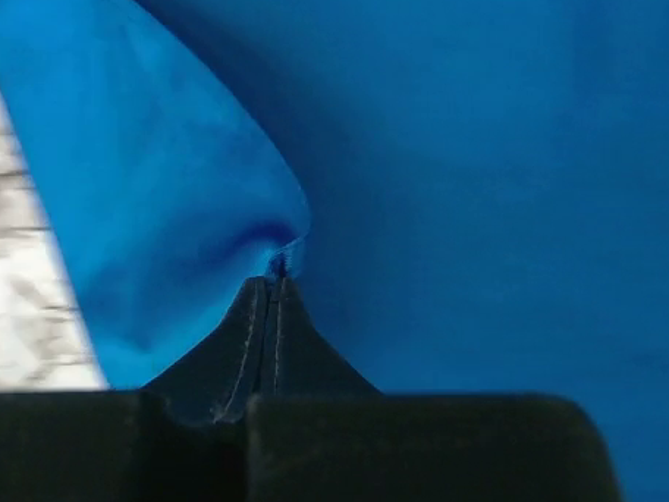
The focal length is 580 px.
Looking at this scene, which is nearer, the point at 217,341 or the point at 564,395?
the point at 217,341

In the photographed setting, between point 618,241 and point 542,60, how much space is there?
0.07 meters

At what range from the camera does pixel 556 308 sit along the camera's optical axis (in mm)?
235

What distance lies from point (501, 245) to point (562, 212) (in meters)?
0.03

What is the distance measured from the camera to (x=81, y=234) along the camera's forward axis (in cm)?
24.0

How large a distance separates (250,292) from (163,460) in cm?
8.8

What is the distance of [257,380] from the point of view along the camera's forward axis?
0.08 m

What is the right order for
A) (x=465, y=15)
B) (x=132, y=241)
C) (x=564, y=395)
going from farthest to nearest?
(x=564, y=395), (x=132, y=241), (x=465, y=15)

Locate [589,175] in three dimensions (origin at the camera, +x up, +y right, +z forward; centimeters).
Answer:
(2.8, 9.3, 21.4)

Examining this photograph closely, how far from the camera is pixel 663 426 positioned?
24.9cm

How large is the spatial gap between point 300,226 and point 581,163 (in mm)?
105

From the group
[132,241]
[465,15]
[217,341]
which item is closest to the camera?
[217,341]

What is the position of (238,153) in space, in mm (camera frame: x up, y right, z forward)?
(36, -35, 208)

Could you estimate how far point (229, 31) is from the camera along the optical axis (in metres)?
0.21

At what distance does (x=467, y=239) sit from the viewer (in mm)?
226

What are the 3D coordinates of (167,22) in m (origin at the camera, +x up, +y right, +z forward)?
(0.087, -0.063, 0.210)

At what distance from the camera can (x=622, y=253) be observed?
0.734 ft

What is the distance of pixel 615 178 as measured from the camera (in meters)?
0.21

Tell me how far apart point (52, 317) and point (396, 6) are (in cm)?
21.3

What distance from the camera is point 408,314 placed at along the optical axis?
240mm

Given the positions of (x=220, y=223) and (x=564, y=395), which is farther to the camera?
(x=564, y=395)

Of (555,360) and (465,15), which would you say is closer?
(465,15)

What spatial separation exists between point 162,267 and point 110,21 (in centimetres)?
9.7
